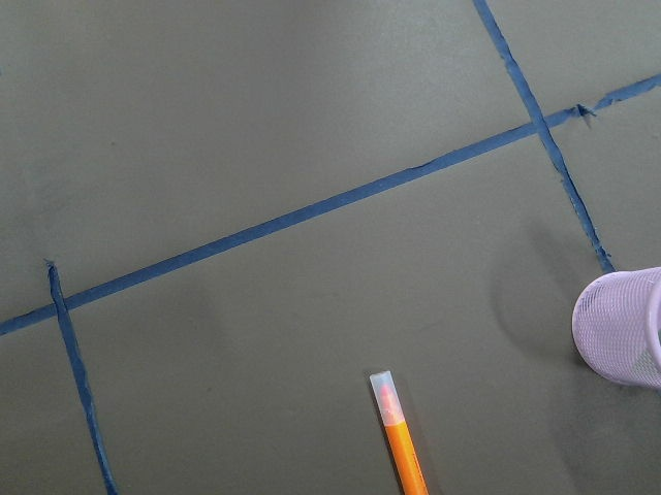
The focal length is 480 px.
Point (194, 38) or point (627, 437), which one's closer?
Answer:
point (627, 437)
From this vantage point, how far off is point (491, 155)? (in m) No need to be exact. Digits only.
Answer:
0.38
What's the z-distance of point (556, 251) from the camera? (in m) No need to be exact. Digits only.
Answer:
0.37
